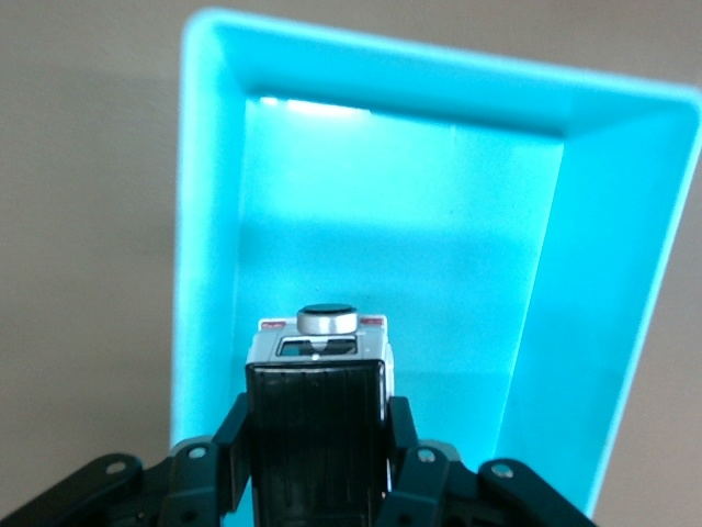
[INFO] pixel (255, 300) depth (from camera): 298 mm
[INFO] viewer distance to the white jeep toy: 132 mm
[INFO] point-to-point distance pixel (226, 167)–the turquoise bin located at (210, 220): 36 mm
